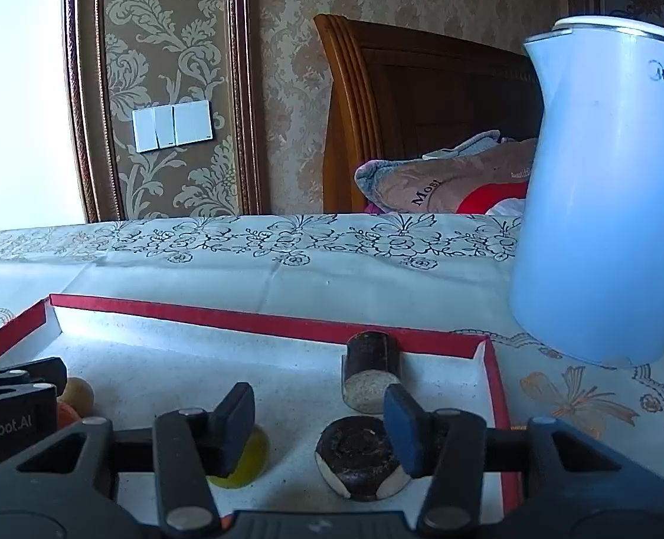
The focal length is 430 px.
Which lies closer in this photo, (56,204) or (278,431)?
(278,431)

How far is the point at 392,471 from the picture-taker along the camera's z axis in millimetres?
169

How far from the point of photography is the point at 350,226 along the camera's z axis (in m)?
0.510

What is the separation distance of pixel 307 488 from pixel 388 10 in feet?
4.517

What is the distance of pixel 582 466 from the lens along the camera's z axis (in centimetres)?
6.9

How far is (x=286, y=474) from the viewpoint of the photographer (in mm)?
192

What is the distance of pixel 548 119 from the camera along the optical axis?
270 millimetres

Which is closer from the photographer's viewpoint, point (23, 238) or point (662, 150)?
point (662, 150)

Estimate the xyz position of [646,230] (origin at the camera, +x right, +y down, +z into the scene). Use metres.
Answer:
(0.203, -0.027, 0.230)

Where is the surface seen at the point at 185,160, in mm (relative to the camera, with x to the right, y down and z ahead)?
(-316, -239, 896)

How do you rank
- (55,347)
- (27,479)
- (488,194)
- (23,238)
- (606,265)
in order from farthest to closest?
(488,194), (23,238), (55,347), (606,265), (27,479)

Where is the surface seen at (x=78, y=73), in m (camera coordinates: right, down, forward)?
(-0.477, -0.379, 0.676)

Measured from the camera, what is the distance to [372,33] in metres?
1.114

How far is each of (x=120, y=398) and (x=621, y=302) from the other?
0.329 meters

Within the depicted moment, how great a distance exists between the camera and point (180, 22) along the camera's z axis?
783mm

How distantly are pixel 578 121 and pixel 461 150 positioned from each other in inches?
46.12

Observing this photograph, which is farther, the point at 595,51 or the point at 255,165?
the point at 255,165

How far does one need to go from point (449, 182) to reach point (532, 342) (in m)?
0.753

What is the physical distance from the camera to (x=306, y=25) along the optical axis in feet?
3.404

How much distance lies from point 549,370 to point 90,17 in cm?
90.8

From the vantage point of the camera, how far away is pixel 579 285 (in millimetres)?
263

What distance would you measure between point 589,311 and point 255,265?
291mm

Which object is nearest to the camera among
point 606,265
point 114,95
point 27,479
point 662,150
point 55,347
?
point 27,479
